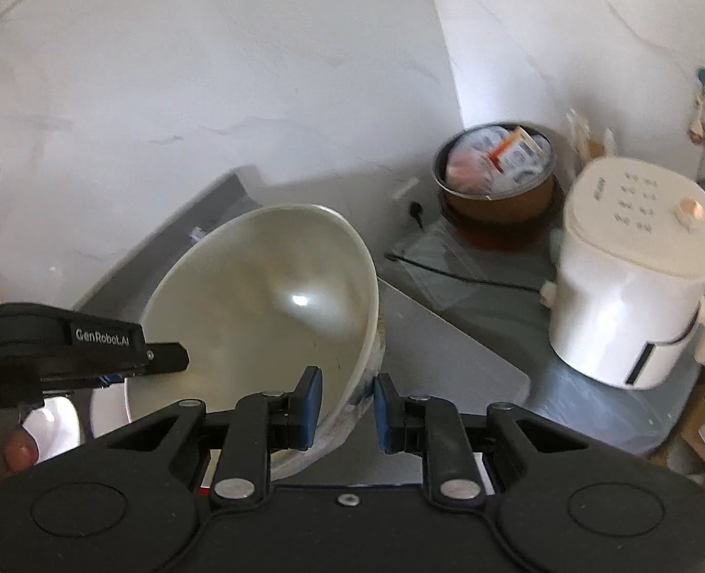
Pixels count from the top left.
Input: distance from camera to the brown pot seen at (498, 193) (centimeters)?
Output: ~56.7 centimeters.
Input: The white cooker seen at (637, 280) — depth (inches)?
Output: ~11.7 inches.
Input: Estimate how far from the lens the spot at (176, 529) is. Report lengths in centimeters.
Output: ~4.3 centimeters.
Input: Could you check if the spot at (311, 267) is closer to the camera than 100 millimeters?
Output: No.
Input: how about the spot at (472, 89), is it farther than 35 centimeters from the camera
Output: Yes.
